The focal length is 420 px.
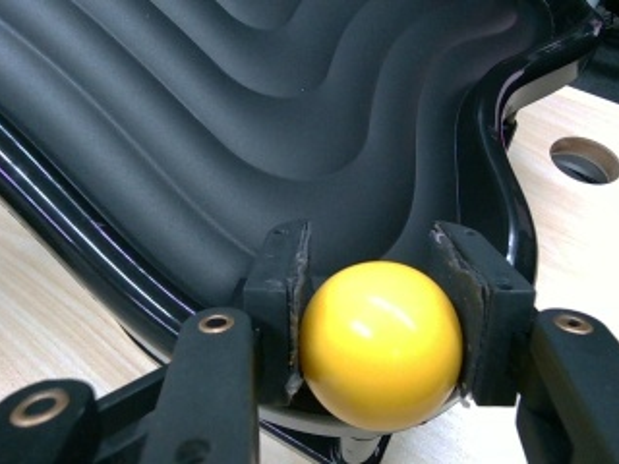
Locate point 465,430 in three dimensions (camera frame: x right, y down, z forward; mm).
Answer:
(72, 92, 190)

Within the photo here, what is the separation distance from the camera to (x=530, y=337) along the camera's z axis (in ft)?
0.227

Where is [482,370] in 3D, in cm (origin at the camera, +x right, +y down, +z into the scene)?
(3.2, 2.5, 7.5)

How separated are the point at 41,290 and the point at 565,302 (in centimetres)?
29.5

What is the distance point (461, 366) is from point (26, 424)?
0.228 feet

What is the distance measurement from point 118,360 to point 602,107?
389mm

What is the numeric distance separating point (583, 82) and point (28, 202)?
1.646 m

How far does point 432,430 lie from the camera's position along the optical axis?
190 mm

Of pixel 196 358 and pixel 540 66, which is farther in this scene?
pixel 540 66

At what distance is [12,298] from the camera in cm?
24.3

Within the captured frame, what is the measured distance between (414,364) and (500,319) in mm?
17

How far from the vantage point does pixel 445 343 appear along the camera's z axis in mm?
77

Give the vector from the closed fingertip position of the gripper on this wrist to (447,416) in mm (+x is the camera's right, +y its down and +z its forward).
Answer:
(50, 80, 82)

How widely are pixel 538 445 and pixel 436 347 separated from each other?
2.2 centimetres

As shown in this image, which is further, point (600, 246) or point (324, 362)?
point (600, 246)

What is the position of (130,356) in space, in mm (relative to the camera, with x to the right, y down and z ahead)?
(-91, 64, 220)

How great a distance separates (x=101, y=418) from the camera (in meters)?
0.063

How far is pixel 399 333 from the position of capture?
7.5 cm

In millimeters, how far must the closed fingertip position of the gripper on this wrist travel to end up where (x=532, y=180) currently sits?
223

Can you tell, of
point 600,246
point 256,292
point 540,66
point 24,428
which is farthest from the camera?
point 600,246

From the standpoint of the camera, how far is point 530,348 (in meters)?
0.069

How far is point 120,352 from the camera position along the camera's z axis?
0.222 meters

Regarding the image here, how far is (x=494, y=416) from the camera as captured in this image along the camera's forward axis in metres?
0.193

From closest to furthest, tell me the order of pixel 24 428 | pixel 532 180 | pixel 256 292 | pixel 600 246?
pixel 24 428, pixel 256 292, pixel 600 246, pixel 532 180

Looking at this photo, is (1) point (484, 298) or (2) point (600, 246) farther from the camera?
(2) point (600, 246)

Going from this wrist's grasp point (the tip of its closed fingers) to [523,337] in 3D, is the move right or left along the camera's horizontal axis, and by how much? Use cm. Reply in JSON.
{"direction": "right", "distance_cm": 2.2}

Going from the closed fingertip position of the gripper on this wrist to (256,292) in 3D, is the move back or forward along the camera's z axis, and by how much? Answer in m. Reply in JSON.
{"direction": "back", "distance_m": 0.039}
